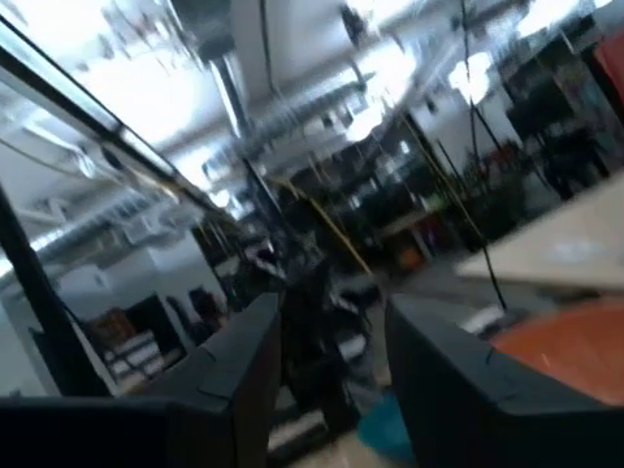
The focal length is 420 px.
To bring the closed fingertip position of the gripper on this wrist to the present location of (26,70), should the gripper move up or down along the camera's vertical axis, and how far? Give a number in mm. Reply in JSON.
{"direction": "up", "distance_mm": 710}

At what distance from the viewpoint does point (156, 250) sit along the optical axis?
181.82 inches

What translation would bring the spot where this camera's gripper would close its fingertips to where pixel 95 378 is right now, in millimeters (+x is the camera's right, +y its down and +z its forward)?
(-380, 231, 601)

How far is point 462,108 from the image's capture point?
5263mm

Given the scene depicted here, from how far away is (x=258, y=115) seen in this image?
4.358 meters

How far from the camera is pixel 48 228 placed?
13.918ft

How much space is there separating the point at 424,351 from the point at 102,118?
2.630 m

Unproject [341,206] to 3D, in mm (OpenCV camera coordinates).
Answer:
(345, -338, 5175)

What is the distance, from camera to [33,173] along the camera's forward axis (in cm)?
357.7

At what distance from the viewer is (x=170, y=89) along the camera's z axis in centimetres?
327.7

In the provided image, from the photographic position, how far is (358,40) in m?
4.001

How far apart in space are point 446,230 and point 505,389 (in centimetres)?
535.0

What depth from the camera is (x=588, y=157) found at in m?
4.245

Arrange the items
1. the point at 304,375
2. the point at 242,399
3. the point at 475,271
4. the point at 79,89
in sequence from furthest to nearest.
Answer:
1. the point at 79,89
2. the point at 475,271
3. the point at 304,375
4. the point at 242,399

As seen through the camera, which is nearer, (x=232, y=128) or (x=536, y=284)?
(x=536, y=284)

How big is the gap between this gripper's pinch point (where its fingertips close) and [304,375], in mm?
659

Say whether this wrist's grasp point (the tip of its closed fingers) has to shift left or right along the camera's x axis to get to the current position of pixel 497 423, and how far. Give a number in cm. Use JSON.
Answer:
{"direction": "right", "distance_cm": 2.0}

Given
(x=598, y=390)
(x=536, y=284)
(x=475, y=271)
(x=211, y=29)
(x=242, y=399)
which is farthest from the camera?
(x=211, y=29)

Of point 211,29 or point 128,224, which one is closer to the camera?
point 211,29

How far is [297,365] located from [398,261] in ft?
14.876

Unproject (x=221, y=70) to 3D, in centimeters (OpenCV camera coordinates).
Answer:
(-72.5, -130.1, 334.9)

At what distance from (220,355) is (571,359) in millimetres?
543

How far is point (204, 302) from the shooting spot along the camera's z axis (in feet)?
15.026

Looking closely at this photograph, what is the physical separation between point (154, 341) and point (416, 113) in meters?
3.954

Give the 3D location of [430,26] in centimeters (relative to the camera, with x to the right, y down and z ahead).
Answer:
(120.6, -211.6, 437.1)

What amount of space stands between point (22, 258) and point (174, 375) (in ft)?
2.718

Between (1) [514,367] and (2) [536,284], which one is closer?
(1) [514,367]
